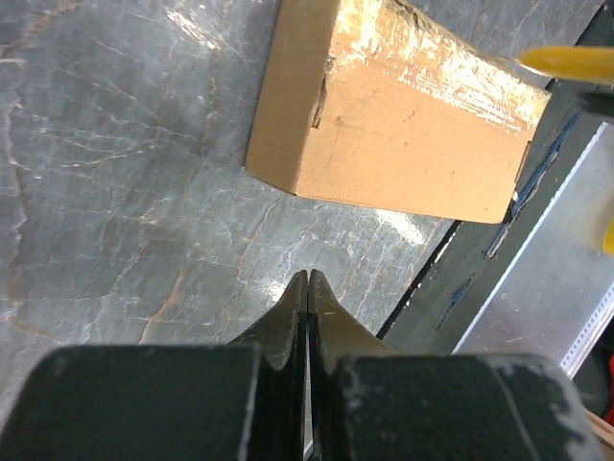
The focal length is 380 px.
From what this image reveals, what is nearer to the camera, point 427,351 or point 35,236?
point 35,236

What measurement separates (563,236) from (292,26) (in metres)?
0.436

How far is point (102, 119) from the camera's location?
16.3 centimetres

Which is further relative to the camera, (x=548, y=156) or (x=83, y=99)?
(x=548, y=156)

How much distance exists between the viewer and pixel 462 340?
0.405m

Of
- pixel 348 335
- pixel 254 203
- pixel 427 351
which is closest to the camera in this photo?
pixel 348 335

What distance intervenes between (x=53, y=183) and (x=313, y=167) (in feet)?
0.372

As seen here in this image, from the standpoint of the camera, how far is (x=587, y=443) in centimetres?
3.0

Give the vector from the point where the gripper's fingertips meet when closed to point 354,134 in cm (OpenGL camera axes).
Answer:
(2.2, 6.4, -2.9)

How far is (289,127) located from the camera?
172 mm

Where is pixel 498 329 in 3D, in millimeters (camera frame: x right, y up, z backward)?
(222, -117, -446)

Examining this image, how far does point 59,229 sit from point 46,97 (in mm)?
56

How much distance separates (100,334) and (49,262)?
47 millimetres

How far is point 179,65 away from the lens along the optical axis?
0.172m

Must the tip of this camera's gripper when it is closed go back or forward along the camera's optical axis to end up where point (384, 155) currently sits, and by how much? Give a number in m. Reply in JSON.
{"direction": "forward", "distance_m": 0.043}

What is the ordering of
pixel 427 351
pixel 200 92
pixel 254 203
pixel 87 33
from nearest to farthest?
pixel 87 33 < pixel 200 92 < pixel 254 203 < pixel 427 351

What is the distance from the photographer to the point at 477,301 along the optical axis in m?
0.392

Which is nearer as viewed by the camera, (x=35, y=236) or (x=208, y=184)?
(x=35, y=236)

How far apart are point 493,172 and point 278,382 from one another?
9.56 inches

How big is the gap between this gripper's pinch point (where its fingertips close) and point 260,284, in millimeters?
96

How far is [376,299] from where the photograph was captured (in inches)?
12.10

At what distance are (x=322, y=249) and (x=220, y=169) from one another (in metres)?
0.092

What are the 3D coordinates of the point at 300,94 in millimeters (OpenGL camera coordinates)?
(-5, 61, -166)

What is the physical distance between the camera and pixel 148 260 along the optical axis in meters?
0.195

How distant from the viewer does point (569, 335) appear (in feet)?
1.963

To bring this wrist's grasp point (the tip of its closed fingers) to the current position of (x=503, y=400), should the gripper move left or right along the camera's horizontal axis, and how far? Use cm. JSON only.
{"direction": "right", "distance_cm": 1.8}

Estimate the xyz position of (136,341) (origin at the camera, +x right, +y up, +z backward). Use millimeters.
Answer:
(-97, -61, -207)
